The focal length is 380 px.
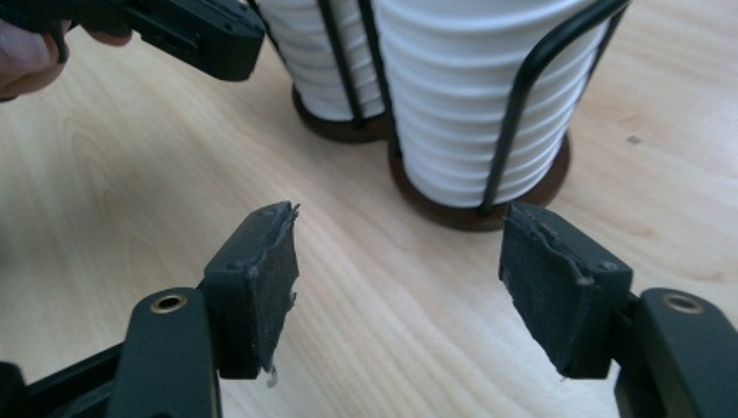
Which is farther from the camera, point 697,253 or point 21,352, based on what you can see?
point 21,352

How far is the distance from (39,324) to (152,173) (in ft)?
0.406

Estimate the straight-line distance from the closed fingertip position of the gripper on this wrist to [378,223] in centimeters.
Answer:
12.0

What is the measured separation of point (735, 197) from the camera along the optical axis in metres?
0.196

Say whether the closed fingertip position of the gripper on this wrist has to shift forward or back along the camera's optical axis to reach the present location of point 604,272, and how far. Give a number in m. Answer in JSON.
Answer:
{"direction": "back", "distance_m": 0.046}

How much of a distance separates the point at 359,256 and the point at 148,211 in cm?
16.6

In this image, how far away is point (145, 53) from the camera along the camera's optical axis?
37.3 cm

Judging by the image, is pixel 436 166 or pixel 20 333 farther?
pixel 20 333

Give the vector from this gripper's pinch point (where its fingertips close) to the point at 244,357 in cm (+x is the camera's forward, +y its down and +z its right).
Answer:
(-4.2, 2.1, -3.2)

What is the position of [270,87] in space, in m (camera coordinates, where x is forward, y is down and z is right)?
(0.311, -0.099, -0.080)

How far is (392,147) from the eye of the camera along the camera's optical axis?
243 mm

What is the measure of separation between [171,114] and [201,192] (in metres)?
0.096

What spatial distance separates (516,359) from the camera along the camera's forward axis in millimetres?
182

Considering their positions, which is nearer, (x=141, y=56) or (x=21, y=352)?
(x=21, y=352)

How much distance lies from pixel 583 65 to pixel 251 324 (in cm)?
14.6

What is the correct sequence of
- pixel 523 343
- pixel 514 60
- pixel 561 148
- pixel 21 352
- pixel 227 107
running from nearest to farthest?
pixel 514 60 → pixel 523 343 → pixel 561 148 → pixel 21 352 → pixel 227 107

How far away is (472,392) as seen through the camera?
179 millimetres

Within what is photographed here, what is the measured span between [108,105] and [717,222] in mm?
456

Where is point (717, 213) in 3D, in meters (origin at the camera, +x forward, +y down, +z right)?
(0.194, 0.002, 0.180)

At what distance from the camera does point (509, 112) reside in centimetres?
13.0

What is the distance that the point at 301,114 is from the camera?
10.74 inches

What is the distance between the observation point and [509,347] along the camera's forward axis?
18.5cm

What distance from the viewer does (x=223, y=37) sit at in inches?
5.34

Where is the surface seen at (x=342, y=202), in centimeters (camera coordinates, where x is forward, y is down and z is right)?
(24.4, -0.4, -1.7)

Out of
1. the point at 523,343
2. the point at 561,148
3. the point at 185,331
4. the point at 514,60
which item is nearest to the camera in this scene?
the point at 185,331

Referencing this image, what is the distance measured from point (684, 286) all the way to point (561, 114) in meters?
0.108

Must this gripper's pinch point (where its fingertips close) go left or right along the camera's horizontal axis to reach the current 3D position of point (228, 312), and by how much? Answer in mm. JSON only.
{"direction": "left", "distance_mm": 34}
